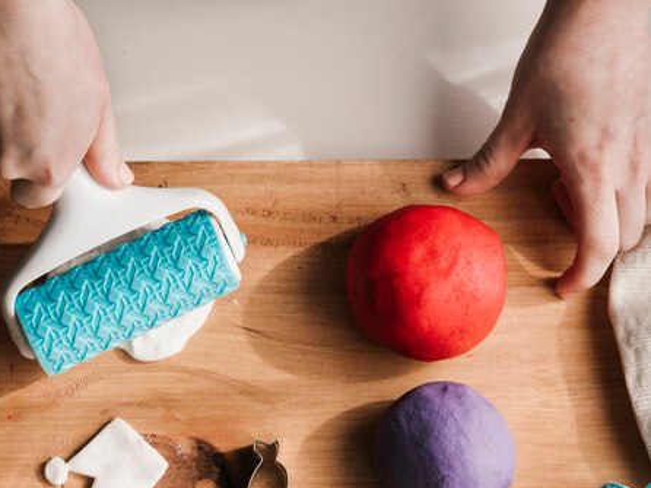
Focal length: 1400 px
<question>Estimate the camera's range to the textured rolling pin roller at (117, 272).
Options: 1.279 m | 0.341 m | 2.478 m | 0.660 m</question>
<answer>0.660 m</answer>
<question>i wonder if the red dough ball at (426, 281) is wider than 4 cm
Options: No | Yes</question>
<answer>Yes</answer>
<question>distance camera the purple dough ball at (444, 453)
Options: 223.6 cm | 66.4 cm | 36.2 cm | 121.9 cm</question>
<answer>66.4 cm</answer>
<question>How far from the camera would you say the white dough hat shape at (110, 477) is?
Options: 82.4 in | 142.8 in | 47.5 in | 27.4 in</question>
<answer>27.4 in</answer>
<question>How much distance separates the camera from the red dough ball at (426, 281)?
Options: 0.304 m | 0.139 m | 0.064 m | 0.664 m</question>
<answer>0.664 m</answer>
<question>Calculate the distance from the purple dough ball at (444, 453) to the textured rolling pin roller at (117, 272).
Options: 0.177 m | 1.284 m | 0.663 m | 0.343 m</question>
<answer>0.177 m</answer>
